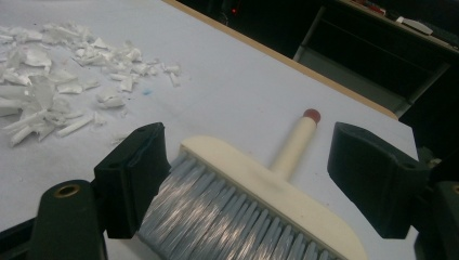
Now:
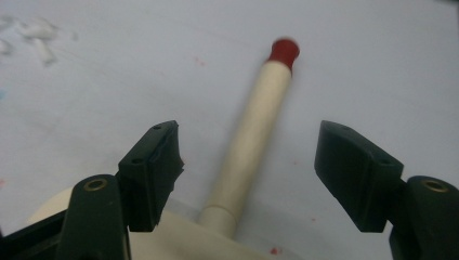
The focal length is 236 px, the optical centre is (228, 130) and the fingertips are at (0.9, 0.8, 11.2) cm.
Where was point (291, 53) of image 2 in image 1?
[317, 117]
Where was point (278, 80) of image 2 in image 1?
[310, 126]
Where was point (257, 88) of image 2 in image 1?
[297, 127]
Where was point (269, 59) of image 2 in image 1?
[303, 116]
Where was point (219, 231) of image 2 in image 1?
[281, 179]
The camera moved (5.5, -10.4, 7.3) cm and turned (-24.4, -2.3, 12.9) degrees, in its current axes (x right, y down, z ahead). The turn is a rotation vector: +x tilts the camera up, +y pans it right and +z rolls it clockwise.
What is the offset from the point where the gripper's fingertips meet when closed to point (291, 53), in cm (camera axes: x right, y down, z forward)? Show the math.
Same point in image 1: (317, 117)
Lens distortion: small
With the camera's turn undone = (317, 117) rotated by (24.4, 2.3, -12.9) degrees = (324, -19)
Parallax in y = -19 - 53 = -72 px
Pixels from centre = -19 - 130 = -149 px
Depth = (focal length × move down - pixels from centre × move ahead) / parallax = (236 × (-10.4) - (-149) × 7.3) / (-72) = (-2454.4 - (-1087.7)) / (-72) = -1366.7 / (-72) = 19.0 cm
Right of the camera = (x - centre x) × depth / focal length = (291 - 228) × 19.0 / 236 = 5.1 cm
Down from the camera = (y - centre y) × depth / focal length = (53 - 130) × 19.0 / 236 = -6.2 cm
From the fingertips = (right, down, depth) - fingertips = (5.1, -6.2, 19.0) - (0.9, 0.8, 11.2) = (4.2, -7.0, 7.8) cm
Between the fingers? no
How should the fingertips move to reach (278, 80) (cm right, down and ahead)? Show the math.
Same point in image 1: (310, 126)
Lens distortion: small
With the camera's turn undone = (310, 126) rotated by (24.4, 2.3, -12.9) degrees = (316, -5)
Parallax in y = -5 - 80 = -85 px
Pixels from centre = -5 - 130 = -135 px
Depth = (focal length × move down - pixels from centre × move ahead) / parallax = (236 × (-10.4) - (-135) × 7.3) / (-85) = (-2454.4 - (-985.5)) / (-85) = -1468.9 / (-85) = 17.3 cm
Right of the camera = (x - centre x) × depth / focal length = (278 - 228) × 17.3 / 236 = 3.7 cm
Down from the camera = (y - centre y) × depth / focal length = (80 - 130) × 17.3 / 236 = -3.7 cm
From the fingertips = (right, down, depth) - fingertips = (3.7, -3.7, 17.3) - (0.9, 0.8, 11.2) = (2.8, -4.5, 6.1) cm
Between the fingers? no
